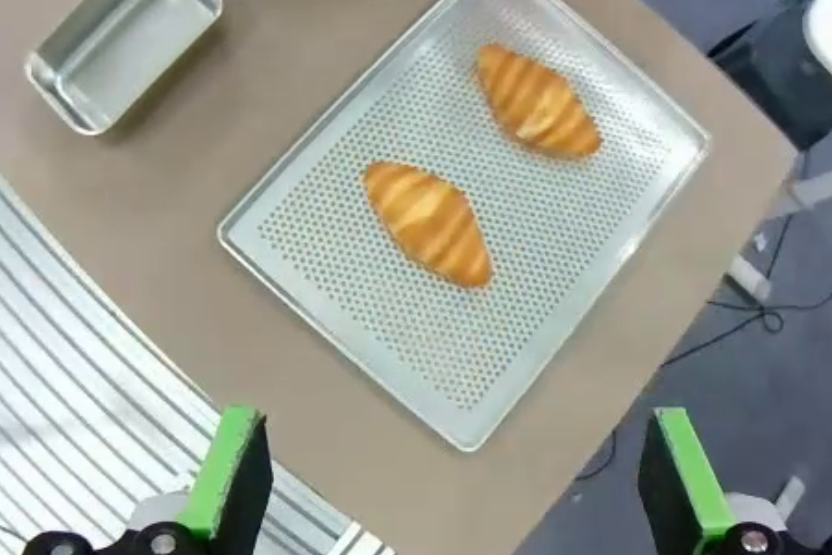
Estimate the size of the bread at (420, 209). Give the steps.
Real span ~ 14.6 cm
Edges: (373, 162), (489, 279)
Span in the image = sqrt((489 - 373)**2 + (279 - 162)**2) = 165 px
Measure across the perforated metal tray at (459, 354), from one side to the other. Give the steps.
Real span ~ 30.6 cm
Edges: (351, 90), (594, 300)
Span in the image = sqrt((594 - 351)**2 + (300 - 90)**2) = 321 px
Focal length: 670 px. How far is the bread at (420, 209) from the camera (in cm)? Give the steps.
Distance from the camera = focal length * real span / span in the image = 670 * 14.6 / 165 = 59.3 cm
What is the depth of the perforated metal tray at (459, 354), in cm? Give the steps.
Distance from the camera = focal length * real span / span in the image = 670 * 30.6 / 321 = 63.9 cm
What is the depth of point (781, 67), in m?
1.261
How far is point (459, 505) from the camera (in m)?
0.580
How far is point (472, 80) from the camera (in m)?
0.649
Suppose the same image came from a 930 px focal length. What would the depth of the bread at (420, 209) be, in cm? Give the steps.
Distance from the camera = focal length * real span / span in the image = 930 * 14.6 / 165 = 82.3 cm
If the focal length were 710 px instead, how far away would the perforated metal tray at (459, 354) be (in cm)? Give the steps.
Distance from the camera = focal length * real span / span in the image = 710 * 30.6 / 321 = 67.7 cm
